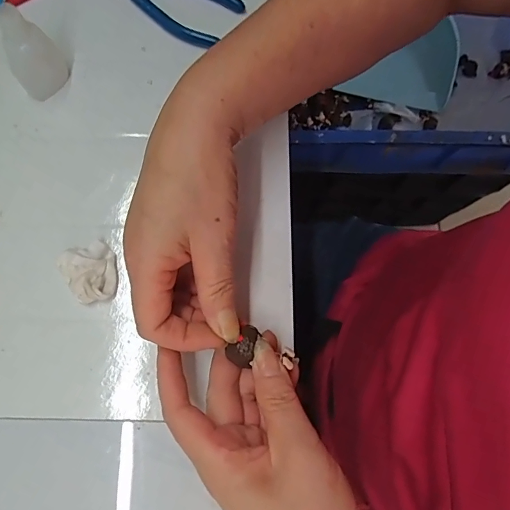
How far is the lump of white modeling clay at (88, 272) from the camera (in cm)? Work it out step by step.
Opposite edges: (91, 242), (91, 304)
Actual size ≈ 4.2 cm
Apparent size = 304 - 242 = 62 px
Focal length ≈ 420 px
Depth = focal length · actual size / apparent size = 420 · 4.2 / 62 = 28.5 cm
